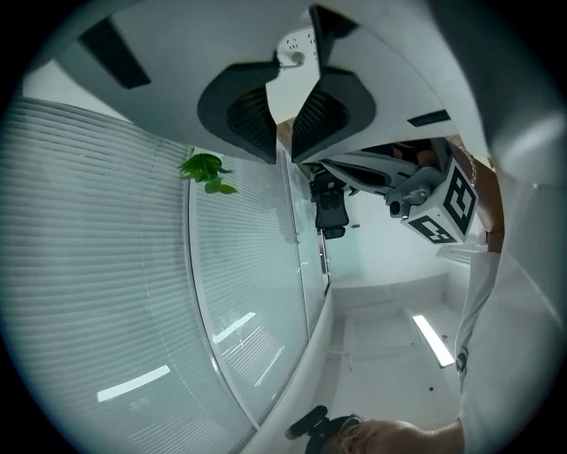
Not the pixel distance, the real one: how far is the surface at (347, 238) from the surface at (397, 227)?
123 cm
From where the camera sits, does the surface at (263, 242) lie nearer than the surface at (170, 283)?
No
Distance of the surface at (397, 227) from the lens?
247 cm
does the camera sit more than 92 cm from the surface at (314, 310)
Yes
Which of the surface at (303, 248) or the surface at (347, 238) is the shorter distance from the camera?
The surface at (303, 248)
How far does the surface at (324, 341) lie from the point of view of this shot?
185 cm
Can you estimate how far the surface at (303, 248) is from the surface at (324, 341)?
178 cm
